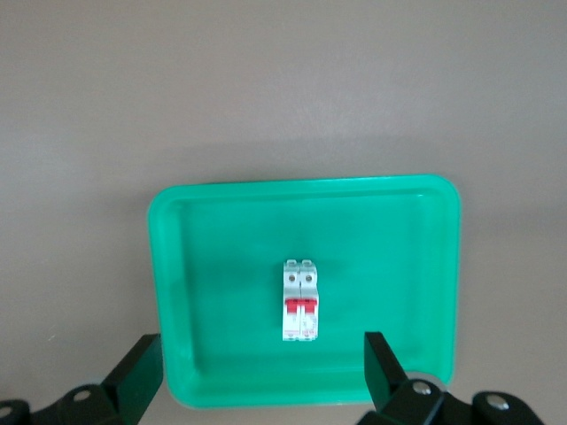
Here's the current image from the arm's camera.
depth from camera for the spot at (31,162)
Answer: approximately 38.0 cm
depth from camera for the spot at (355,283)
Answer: approximately 40.5 cm
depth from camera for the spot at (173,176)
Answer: approximately 38.3 cm
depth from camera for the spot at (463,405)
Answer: approximately 10.3 cm
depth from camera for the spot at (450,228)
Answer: approximately 36.6 cm
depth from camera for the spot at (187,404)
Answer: approximately 40.4 cm
